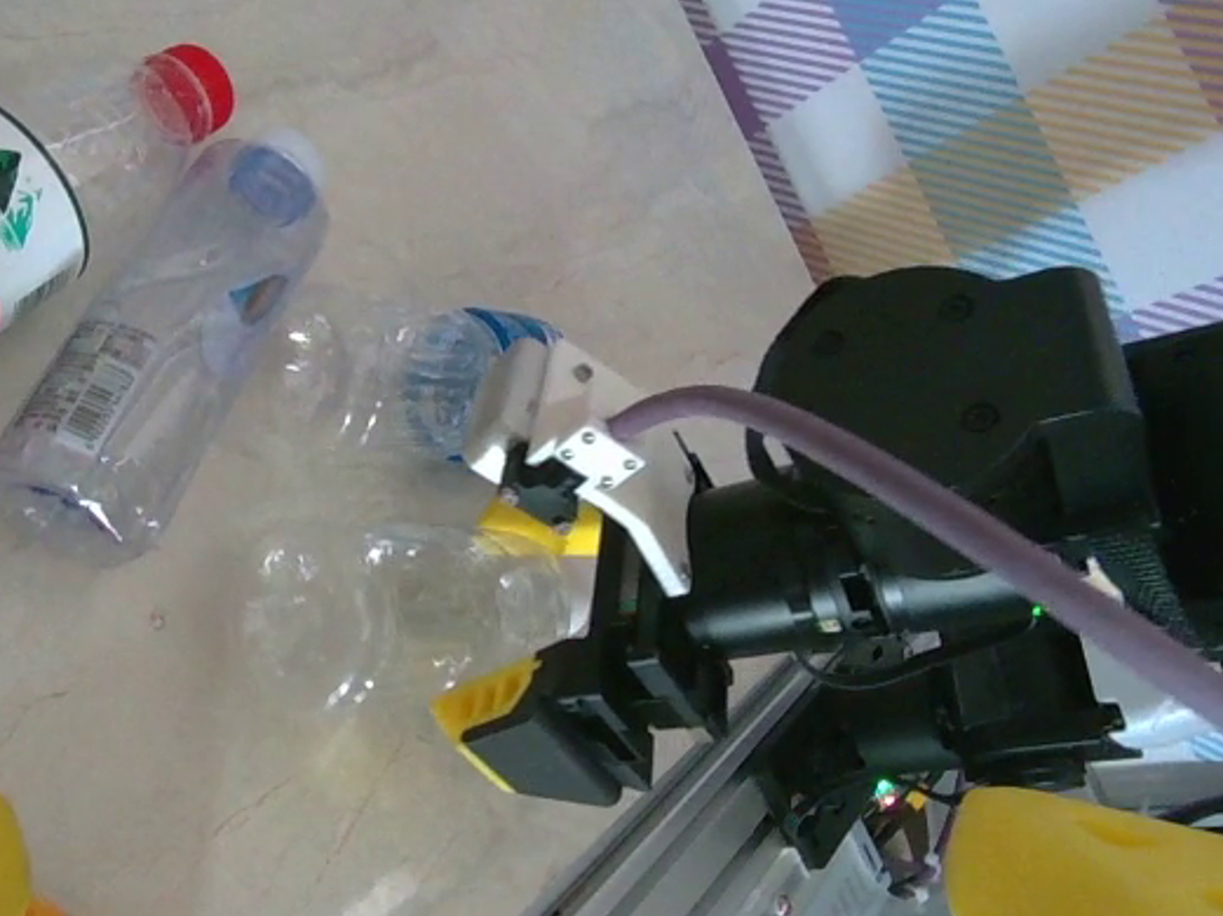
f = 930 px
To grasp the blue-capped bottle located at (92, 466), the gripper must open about 55 millimeters.
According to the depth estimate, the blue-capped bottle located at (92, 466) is 258 millimeters from the camera.
